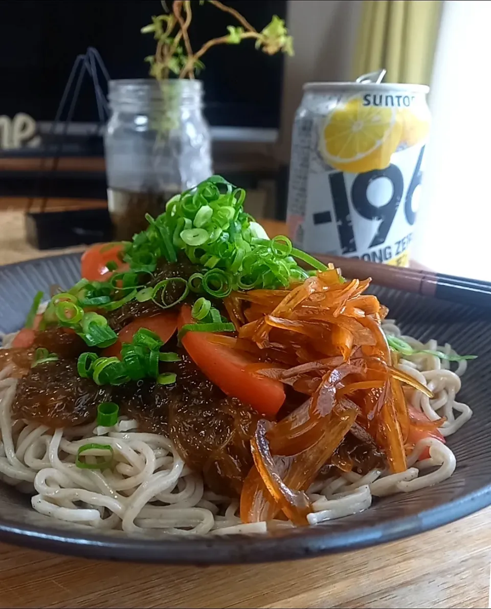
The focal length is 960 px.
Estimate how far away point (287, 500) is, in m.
0.334
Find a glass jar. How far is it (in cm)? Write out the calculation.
Location: (153, 148)
Edge pixels: (128, 238), (172, 80)
Size in the image = √((172 − 128)² + (238 − 80)²) = 164 px
Actual size ≈ 10.7 cm
Distance = focal length × actual size / size in the image = 960 × 10.7 / 164 = 62.6 cm
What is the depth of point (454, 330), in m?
0.450
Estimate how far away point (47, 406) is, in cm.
37.0
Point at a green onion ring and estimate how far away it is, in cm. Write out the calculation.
Location: (93, 448)
Edge pixels: (74, 460), (114, 453)
Size in the image = √((114 − 74)² + (460 − 453)²) = 41 px
Actual size ≈ 1.5 cm
Distance = focal length × actual size / size in the image = 960 × 1.5 / 41 = 35.1 cm
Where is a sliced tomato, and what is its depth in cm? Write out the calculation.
Location: (231, 370)
Edge pixels: (177, 324), (277, 410)
Size in the image = √((277 − 177)² + (410 − 324)²) = 132 px
Actual size ≈ 4.9 cm
Distance = focal length × actual size / size in the image = 960 × 4.9 / 132 = 35.6 cm
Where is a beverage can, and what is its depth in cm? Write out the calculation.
Location: (358, 169)
Edge pixels: (345, 255), (369, 83)
Size in the image = √((369 − 345)² + (255 − 83)²) = 174 px
Actual size ≈ 8.7 cm
Distance = focal length × actual size / size in the image = 960 × 8.7 / 174 = 48.0 cm
